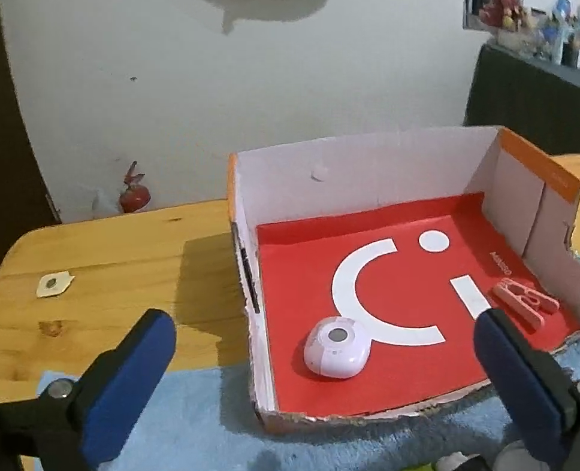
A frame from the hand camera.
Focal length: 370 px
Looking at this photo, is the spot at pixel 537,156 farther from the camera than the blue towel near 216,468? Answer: Yes
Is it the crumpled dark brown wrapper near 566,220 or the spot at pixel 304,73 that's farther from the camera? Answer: The camera can't see the crumpled dark brown wrapper from here.
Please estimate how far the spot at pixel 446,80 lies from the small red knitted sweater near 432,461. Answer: There isn't a small red knitted sweater in this view.
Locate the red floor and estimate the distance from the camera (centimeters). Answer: 418,291, 31.3 cm
